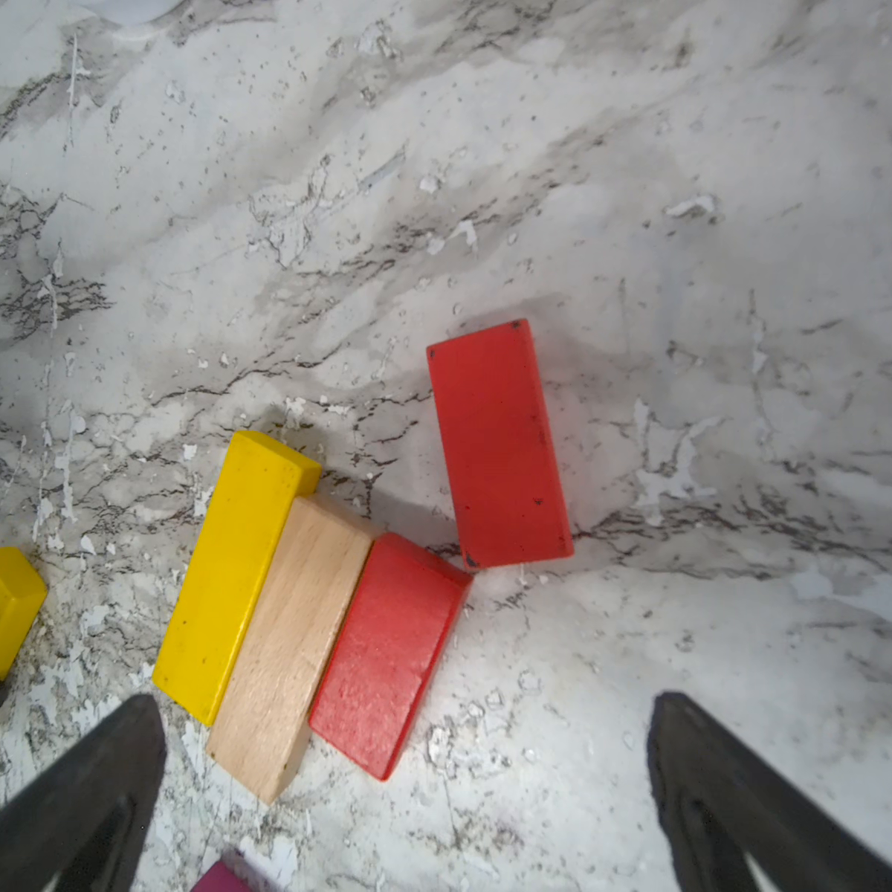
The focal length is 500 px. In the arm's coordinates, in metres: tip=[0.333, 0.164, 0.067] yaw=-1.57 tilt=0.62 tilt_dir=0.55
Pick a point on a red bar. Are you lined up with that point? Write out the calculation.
Red bar: pixel (389, 657)
Spot straight below the gripper: (466, 631)
Gap right in the picture ≈ -0.020 m
Gap up in the picture ≈ -0.006 m
Picture right, in the arm's axes = (cos(yaw), sin(yaw)) = (cos(-1.57), sin(-1.57)) = (0.001, -1.000)
Picture up, in the arm's axes = (-sin(yaw), cos(yaw)) = (1.000, 0.001)
Move = gap right · picture right + gap up · picture up = -0.020 · (0.001, -1.000) + (-0.006) · (1.000, 0.001) = (-0.006, 0.020) m
Goal = tip + move = (0.333, 0.164) + (-0.006, 0.020) = (0.327, 0.184) m
Length of the move = √((-0.006)² + 0.020²) = 0.021 m
Lined up (within 0.02 m)? 0.021 ≥ 0.02, so no
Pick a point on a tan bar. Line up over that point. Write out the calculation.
Tan bar: pixel (292, 641)
Spot straight below the gripper: (466, 631)
Gap right in the picture ≈ -0.053 m
Gap up in the picture ≈ -0.006 m
Picture right, in the arm's axes = (cos(yaw), sin(yaw)) = (cos(-1.57), sin(-1.57)) = (0.001, -1.000)
Picture up, in the arm's axes = (-sin(yaw), cos(yaw)) = (1.000, 0.001)
Move = gap right · picture right + gap up · picture up = -0.053 · (0.001, -1.000) + (-0.006) · (1.000, 0.001) = (-0.006, 0.053) m
Goal = tip + move = (0.333, 0.164) + (-0.006, 0.053) = (0.327, 0.217) m
Length of the move = √((-0.006)² + 0.053²) = 0.053 m
Lined up already (within 0.02 m)? 0.053 ≥ 0.02, so no
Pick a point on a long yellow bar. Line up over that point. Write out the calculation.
Long yellow bar: pixel (231, 571)
Spot straight below the gripper: (466, 631)
Gap right in the picture ≈ -0.077 m
Gap up in the picture ≈ 0.013 m
Picture right, in the arm's axes = (cos(yaw), sin(yaw)) = (cos(-1.57), sin(-1.57)) = (0.001, -1.000)
Picture up, in the arm's axes = (-sin(yaw), cos(yaw)) = (1.000, 0.001)
Move = gap right · picture right + gap up · picture up = -0.077 · (0.001, -1.000) + 0.013 · (1.000, 0.001) = (0.013, 0.077) m
Goal = tip + move = (0.333, 0.164) + (0.013, 0.077) = (0.346, 0.241) m
Length of the move = √(0.013² + 0.077²) = 0.078 m
Lined up already (within 0.02 m)? 0.078 ≥ 0.02, so no
